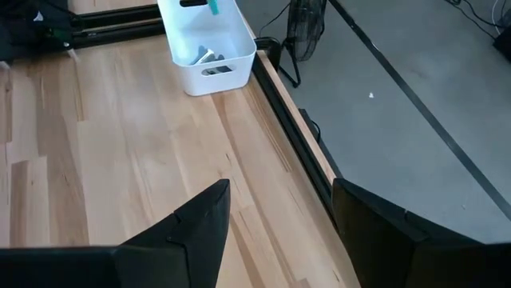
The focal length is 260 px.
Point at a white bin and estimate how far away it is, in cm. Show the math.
Position in the image: (196, 28)
Endpoints: (171, 51), (248, 30)
Apparent size = √((248 - 171)² + (51 - 30)²) = 80 px
Actual size ≈ 15.7 cm
Distance from the camera = focal length × actual size / apparent size = 260 × 15.7 / 80 = 51.0 cm
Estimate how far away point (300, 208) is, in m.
0.394
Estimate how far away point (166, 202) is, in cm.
37.7
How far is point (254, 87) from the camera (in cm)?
49.8
